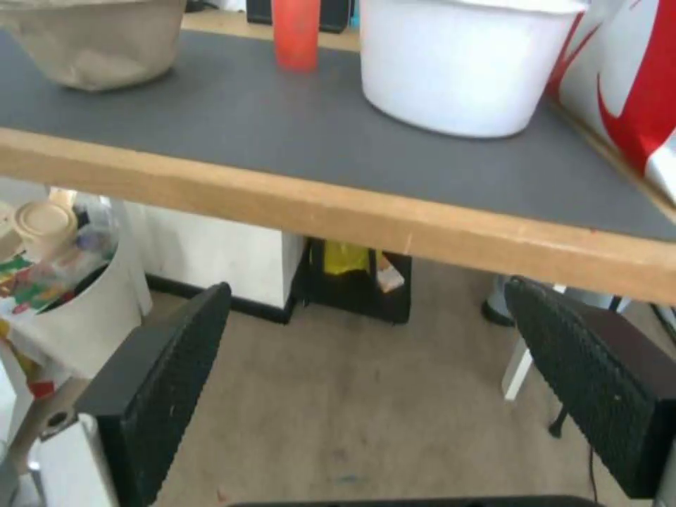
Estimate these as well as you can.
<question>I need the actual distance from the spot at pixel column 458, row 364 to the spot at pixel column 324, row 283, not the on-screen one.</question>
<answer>roughly 0.521 m</answer>
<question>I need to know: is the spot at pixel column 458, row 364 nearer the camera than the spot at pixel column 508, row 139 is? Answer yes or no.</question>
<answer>no</answer>
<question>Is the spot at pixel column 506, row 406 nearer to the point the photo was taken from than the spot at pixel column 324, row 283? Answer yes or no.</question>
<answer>yes</answer>
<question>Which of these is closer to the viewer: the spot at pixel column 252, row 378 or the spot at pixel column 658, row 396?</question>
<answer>the spot at pixel column 658, row 396</answer>
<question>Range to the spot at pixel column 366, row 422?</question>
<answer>roughly 1.009 m</answer>
